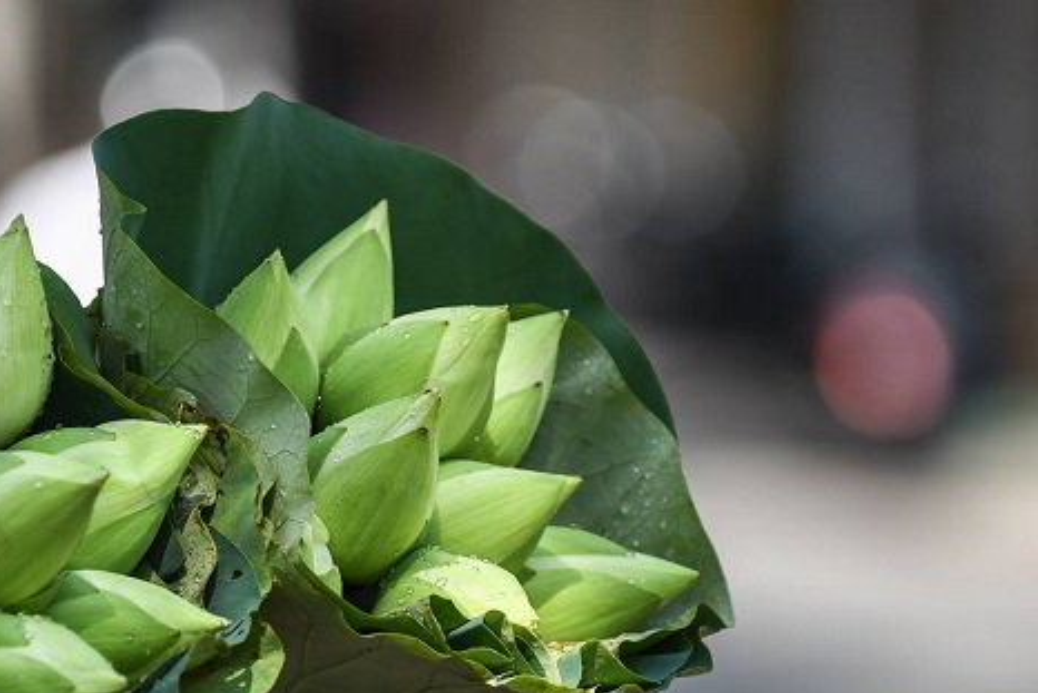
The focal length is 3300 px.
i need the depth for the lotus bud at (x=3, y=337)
129 cm
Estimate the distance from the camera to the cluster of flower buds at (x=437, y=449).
137 cm
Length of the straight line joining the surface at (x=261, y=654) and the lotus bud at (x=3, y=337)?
16 cm
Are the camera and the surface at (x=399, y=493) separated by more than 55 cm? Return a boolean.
true
